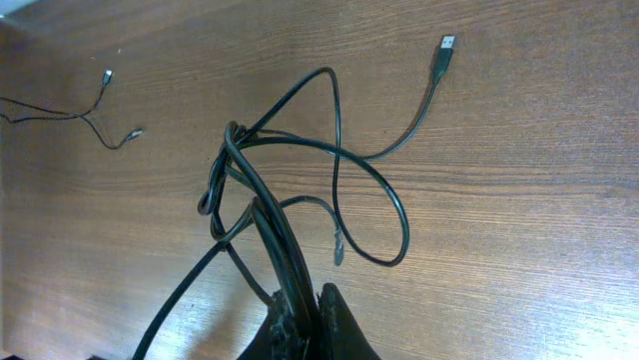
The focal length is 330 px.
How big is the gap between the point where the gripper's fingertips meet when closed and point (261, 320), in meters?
0.391

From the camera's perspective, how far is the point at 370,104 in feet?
1.235

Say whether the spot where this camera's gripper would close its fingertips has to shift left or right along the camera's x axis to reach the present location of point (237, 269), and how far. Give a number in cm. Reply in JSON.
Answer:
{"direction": "left", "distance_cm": 11.3}

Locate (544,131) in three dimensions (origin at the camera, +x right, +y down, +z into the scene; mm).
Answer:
(214, -45, 302)

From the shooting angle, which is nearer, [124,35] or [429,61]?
[429,61]

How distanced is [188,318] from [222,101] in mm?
339

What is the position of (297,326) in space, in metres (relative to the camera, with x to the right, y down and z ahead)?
(-0.004, 0.031, 0.068)

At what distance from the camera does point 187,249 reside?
1.658ft

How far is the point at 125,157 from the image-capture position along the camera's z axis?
57.5cm

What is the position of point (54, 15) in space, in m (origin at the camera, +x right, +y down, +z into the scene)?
(-0.559, -0.349, 0.685)

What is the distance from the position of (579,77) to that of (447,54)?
0.118 meters

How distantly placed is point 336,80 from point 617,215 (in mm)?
304

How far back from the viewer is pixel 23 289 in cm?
73.3

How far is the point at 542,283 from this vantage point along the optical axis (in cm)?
30.2

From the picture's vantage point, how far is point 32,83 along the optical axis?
2.371 ft

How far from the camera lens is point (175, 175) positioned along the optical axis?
0.519m

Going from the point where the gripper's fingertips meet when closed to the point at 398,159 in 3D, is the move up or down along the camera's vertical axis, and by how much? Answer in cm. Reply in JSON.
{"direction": "up", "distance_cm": 5.7}

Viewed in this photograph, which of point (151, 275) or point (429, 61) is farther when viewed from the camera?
point (151, 275)

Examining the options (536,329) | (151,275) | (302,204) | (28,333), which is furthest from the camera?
(28,333)

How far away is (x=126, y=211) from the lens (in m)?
0.573

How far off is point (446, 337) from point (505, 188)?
0.545ft

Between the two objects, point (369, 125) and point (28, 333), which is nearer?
point (369, 125)

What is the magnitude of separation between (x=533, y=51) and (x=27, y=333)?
1.060 m

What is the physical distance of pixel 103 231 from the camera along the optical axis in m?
0.602

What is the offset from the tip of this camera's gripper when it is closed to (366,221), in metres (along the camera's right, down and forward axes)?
(0.059, 0.014, 0.283)

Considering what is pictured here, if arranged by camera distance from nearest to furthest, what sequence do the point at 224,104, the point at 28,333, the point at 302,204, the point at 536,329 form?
the point at 536,329, the point at 302,204, the point at 224,104, the point at 28,333

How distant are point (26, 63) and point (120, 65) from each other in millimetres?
348
